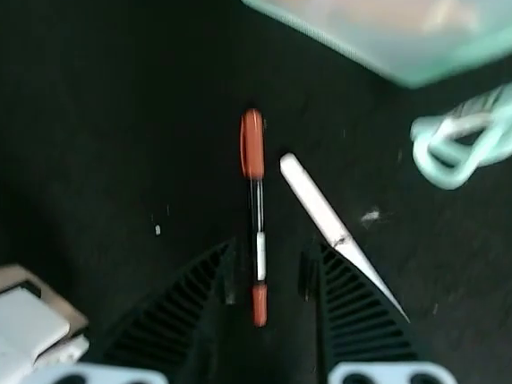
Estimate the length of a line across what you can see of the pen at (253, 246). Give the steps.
Actual span ≈ 15.1 cm
Edge pixels: (250, 109), (256, 326)
Span in the image = sqrt((256 - 250)^2 + (326 - 109)^2) = 217 px
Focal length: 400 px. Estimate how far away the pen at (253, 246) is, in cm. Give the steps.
Distance from the camera = focal length * actual span / span in the image = 400 * 15.1 / 217 = 27.8 cm
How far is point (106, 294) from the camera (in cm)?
28.5
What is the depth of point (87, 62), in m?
0.28
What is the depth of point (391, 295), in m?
0.28
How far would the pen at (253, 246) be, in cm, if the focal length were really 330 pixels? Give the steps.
Distance from the camera = focal length * actual span / span in the image = 330 * 15.1 / 217 = 23.0 cm
